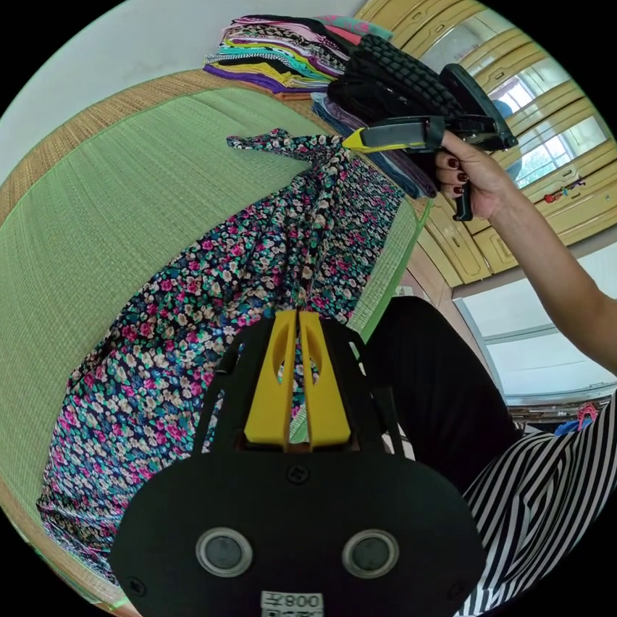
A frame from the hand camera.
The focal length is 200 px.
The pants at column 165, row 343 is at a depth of 23.2cm.
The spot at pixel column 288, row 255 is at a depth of 33.5cm.
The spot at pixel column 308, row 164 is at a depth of 41.7cm.
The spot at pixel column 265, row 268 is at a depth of 31.7cm.
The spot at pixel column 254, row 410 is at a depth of 6.7cm.
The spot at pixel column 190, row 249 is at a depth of 28.3cm.
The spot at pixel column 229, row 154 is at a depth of 35.2cm.
